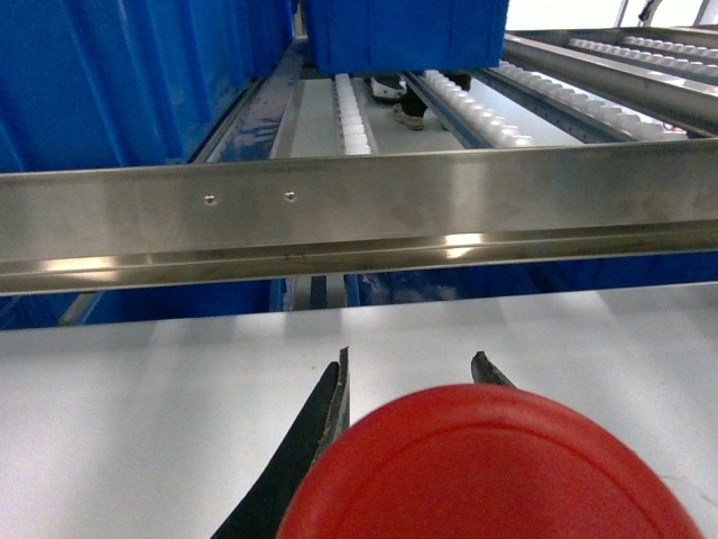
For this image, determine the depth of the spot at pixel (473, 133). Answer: Approx. 0.500 meters
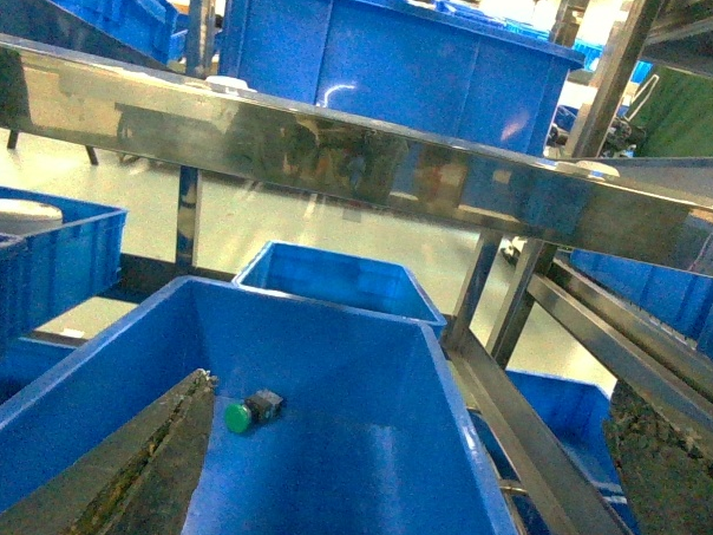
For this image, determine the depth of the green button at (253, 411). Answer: Approx. 0.616 meters
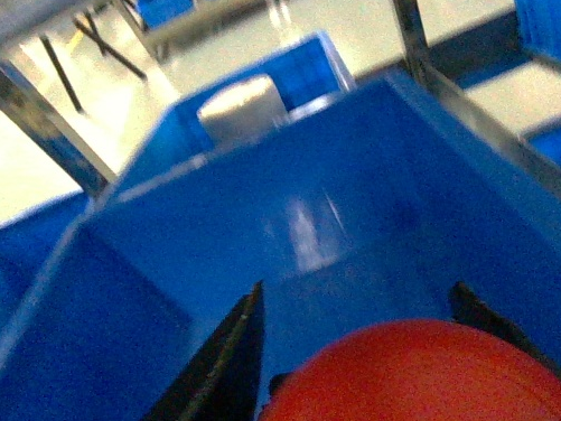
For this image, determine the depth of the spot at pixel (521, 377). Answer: Approx. 0.061 meters
